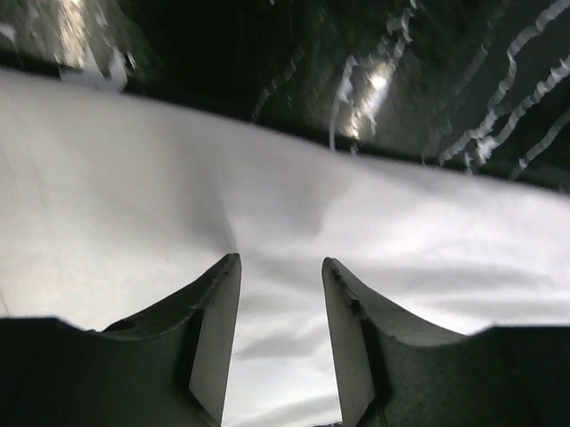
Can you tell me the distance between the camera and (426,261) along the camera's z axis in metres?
0.196

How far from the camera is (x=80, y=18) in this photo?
0.088m

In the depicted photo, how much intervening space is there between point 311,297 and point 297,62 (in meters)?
0.128

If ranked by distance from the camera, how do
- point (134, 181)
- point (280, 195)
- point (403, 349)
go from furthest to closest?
point (280, 195) → point (134, 181) → point (403, 349)

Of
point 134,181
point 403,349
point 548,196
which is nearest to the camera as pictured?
point 403,349

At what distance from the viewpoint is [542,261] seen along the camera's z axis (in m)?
0.227

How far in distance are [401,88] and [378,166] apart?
0.111ft

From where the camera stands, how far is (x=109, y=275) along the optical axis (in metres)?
0.152

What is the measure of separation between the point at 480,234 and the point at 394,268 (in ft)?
0.167

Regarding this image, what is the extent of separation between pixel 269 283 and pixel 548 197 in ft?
0.513

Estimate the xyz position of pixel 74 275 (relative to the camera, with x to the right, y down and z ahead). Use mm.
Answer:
(-91, 25, 147)

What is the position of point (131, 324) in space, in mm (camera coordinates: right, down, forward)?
(-32, 22, 72)

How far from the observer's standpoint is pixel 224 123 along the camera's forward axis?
11.7cm

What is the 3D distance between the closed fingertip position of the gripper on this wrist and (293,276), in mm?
32

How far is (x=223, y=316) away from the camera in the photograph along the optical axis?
0.101m

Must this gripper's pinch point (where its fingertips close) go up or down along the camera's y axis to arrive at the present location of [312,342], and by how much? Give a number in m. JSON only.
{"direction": "down", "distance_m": 0.066}

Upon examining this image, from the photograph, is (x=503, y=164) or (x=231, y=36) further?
(x=503, y=164)

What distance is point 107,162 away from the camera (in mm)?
116

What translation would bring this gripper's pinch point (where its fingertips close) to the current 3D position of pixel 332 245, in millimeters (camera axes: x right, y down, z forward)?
(25, -5, 22)

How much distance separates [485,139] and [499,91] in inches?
0.88

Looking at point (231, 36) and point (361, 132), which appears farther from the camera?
point (361, 132)

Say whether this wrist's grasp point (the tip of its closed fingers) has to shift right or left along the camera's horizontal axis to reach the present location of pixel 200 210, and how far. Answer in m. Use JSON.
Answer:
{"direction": "left", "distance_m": 0.032}

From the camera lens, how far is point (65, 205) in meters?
0.124

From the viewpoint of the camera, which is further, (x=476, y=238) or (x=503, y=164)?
(x=476, y=238)

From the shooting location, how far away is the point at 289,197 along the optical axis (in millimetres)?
145

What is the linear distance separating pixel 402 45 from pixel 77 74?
9.9 cm

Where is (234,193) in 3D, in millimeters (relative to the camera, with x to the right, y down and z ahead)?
(-20, -9, 138)
